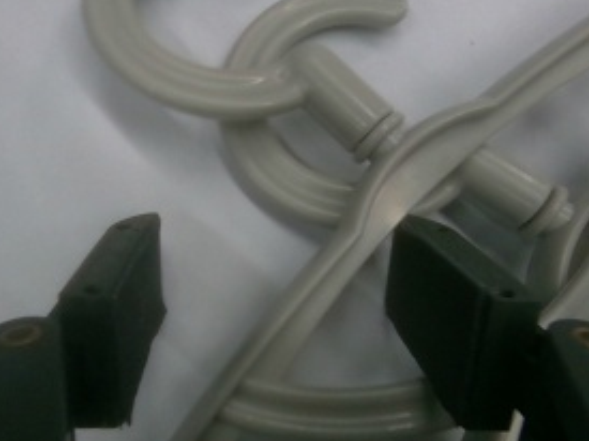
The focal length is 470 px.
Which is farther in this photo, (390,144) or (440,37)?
(440,37)

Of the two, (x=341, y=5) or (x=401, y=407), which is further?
(x=341, y=5)

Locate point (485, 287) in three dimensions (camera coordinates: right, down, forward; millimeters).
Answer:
(27, 10, 71)

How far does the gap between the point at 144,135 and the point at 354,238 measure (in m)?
0.059

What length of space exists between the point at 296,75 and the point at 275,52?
0.036 ft

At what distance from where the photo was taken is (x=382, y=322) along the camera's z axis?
0.096 meters

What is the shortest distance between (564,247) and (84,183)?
0.339 ft

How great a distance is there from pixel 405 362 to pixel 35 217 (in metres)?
0.089

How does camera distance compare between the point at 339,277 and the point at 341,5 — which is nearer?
the point at 339,277

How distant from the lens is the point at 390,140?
0.090m

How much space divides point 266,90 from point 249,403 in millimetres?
59

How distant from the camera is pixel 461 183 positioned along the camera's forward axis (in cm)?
9.5

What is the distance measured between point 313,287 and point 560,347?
0.123ft

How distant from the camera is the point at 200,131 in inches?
4.52

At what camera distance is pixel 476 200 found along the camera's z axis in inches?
3.79

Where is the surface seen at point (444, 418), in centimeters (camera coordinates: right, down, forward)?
(2.7, 3.6, 8.8)

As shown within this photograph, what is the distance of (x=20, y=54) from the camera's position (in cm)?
11.1

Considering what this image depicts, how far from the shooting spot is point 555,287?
0.094 metres

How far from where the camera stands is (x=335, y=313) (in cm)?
9.5

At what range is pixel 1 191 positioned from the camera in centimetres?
10.5

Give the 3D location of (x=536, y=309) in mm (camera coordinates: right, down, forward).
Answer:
(33, 12, 70)
